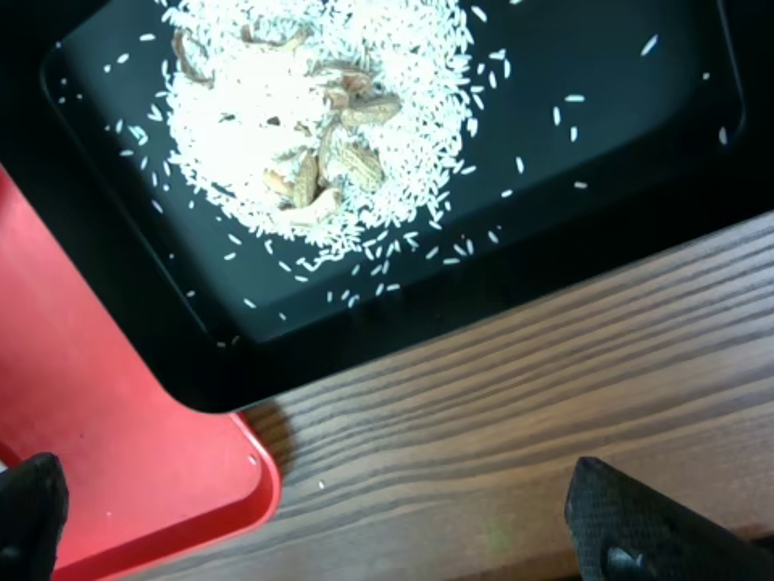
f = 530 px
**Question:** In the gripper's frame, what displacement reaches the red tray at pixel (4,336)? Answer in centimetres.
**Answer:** 18.1 left, 7.8 down, 18.8 forward

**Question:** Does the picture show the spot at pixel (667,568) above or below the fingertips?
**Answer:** below

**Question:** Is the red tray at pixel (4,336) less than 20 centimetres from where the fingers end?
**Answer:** no

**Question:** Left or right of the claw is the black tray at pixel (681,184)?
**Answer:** right

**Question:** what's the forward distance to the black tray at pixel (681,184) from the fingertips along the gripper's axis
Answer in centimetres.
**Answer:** 13.1

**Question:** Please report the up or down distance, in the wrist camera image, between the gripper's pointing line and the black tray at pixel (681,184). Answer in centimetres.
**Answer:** 2.4 up

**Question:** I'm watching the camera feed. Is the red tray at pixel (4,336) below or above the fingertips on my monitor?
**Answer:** above

